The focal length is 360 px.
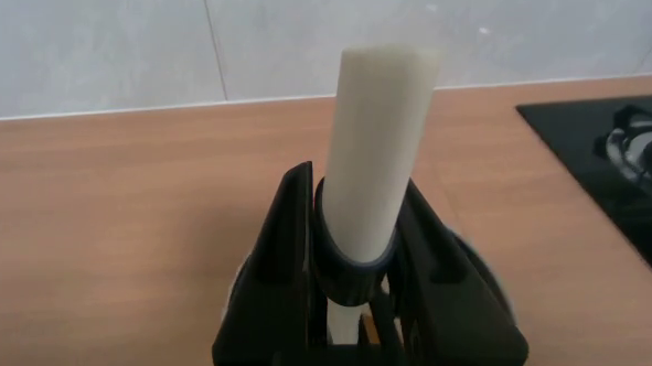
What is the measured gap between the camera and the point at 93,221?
417 millimetres

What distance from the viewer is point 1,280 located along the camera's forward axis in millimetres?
360

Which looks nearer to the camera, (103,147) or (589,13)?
(103,147)

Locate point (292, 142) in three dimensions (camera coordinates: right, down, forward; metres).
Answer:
(-0.049, -0.058, 0.533)

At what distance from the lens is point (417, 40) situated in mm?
614

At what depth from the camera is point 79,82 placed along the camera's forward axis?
22.24 inches

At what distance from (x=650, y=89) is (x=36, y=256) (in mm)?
1040

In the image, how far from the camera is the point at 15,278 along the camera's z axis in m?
0.361

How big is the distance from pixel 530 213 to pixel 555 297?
0.118m

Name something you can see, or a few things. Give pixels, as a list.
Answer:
- thick round-handled utensil (381, 144)

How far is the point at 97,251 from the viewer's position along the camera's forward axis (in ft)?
1.275

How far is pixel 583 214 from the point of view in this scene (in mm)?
474

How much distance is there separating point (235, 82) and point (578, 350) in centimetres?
58.1

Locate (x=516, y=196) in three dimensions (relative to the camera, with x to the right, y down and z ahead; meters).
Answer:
(0.255, 0.019, 0.488)

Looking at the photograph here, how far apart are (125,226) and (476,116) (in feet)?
1.809

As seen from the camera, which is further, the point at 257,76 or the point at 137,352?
the point at 257,76

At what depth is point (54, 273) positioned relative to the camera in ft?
1.206

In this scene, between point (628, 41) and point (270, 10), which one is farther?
point (628, 41)
